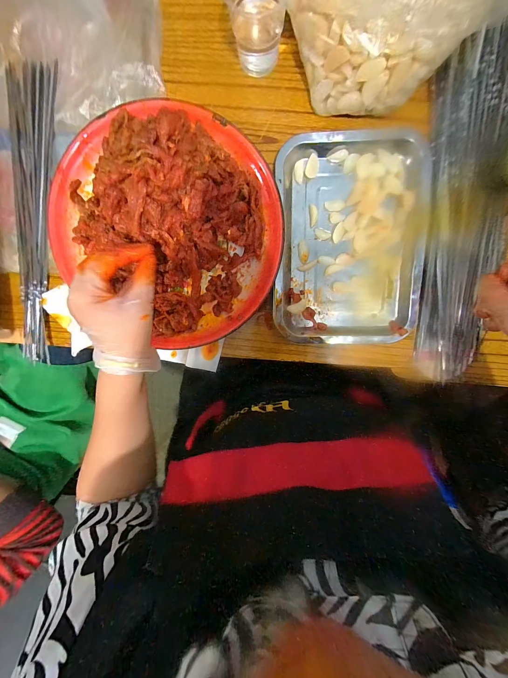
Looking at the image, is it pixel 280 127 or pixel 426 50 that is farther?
pixel 280 127

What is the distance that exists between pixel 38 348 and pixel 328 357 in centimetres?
42.1

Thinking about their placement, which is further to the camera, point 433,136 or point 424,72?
point 433,136

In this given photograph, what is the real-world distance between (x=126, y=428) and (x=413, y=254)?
0.40 metres

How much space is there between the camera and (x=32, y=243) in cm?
35.5

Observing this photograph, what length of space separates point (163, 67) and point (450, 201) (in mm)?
398

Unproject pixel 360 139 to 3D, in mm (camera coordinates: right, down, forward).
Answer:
(132, -247, 319)

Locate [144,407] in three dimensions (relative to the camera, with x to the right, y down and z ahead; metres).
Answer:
(-0.126, 0.079, 0.298)

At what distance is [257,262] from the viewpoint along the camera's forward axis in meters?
0.35

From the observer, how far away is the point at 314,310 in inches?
14.25

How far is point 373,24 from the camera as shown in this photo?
0.24 metres

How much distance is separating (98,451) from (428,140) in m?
0.54

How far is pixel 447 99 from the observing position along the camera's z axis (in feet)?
1.04

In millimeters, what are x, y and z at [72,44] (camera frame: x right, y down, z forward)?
(-218, -353, 310)

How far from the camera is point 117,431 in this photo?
283mm

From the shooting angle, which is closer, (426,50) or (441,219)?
(426,50)

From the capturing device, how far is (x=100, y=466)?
0.28 metres

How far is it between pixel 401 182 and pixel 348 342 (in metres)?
0.21

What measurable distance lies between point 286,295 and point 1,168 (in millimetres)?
415

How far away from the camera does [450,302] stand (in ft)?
1.17

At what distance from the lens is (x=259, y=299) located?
0.34 meters
